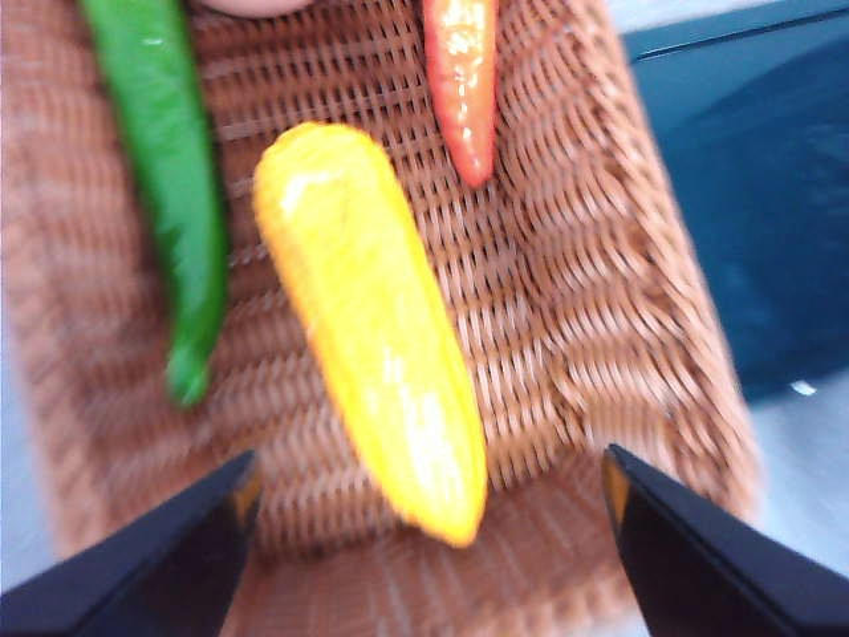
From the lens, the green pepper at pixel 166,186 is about 21 cm away.
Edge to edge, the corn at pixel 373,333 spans 5 cm.
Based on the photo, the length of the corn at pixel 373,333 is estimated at 15 cm.
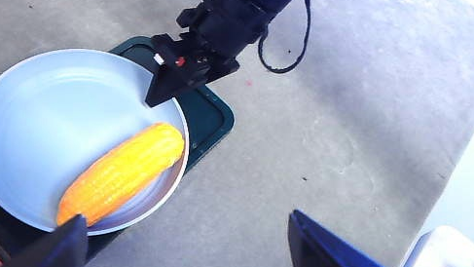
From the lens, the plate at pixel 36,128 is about 45 cm away.
